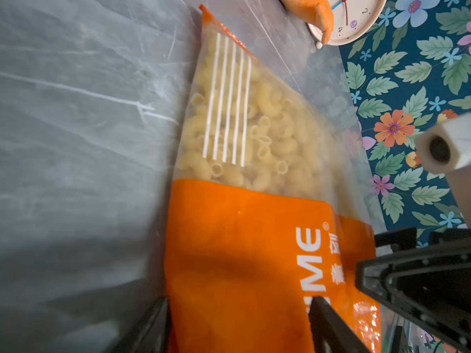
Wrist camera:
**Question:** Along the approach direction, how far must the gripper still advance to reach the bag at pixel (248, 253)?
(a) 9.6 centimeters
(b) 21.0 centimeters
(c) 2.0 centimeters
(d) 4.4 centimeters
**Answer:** c

